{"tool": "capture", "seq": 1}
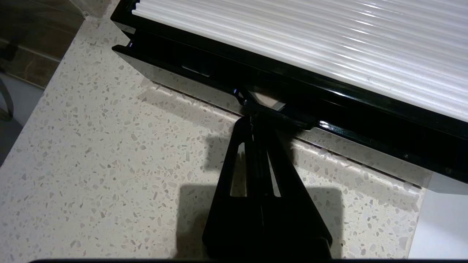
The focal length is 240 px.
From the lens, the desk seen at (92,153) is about 19.3 centimetres away.
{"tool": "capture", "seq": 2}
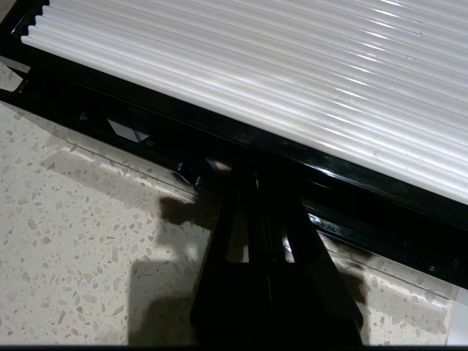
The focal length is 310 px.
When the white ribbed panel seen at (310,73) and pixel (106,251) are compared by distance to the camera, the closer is the white ribbed panel seen at (310,73).
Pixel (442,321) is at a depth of 14.6 centimetres.
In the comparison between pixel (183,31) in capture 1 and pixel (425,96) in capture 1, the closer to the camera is pixel (425,96) in capture 1.
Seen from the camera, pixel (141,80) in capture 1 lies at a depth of 20.2 centimetres.
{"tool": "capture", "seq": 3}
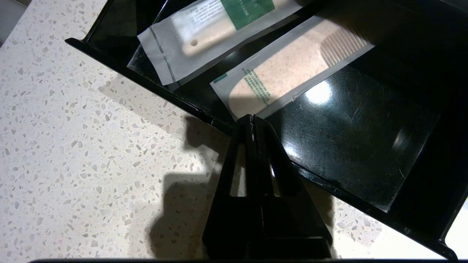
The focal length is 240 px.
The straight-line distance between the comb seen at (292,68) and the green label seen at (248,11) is 4.5 centimetres.
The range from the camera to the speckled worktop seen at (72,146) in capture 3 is 17.3 centimetres.
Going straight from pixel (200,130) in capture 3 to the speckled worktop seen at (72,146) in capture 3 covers 9.5 centimetres.
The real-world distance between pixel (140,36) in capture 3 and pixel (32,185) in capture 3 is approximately 13.6 centimetres.
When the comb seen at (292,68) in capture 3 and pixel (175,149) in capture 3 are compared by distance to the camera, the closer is the comb seen at (292,68) in capture 3.
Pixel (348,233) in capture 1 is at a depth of 15.7 centimetres.
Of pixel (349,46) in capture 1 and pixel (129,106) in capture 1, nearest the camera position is pixel (349,46) in capture 1.
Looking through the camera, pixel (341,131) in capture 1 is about 11.8 centimetres away.
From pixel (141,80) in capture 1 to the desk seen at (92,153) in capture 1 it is 7.4 centimetres.
